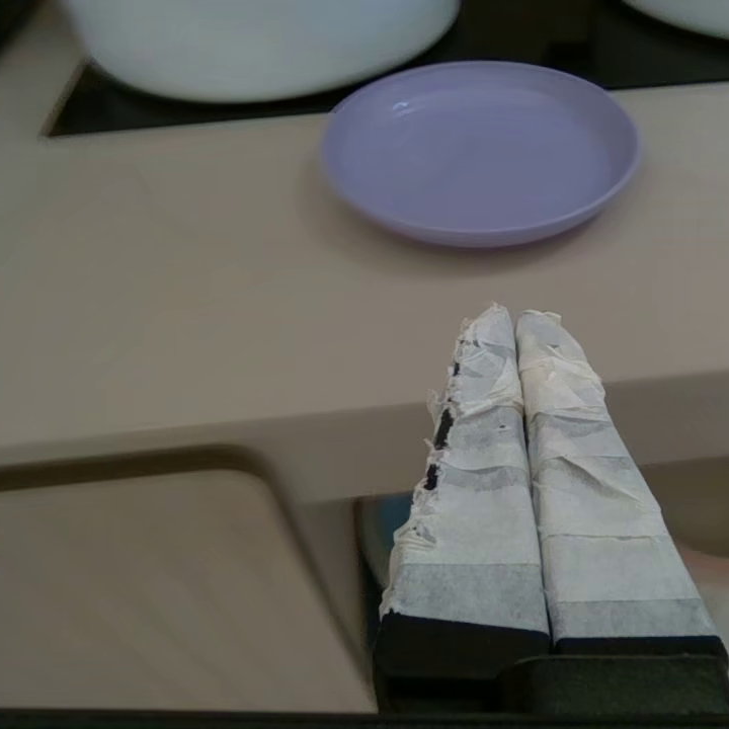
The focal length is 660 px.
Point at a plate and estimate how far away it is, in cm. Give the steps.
Pixel: (482, 150)
Endpoints: (320, 155), (641, 155)
Size in pixels = 641 − 320 = 321 px
True size ≈ 19.8 cm
Depth = focal length × true size / size in pixels = 660 × 19.8 / 321 = 40.7 cm
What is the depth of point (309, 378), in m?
0.322
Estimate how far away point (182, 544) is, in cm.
37.7
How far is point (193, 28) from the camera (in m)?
0.441
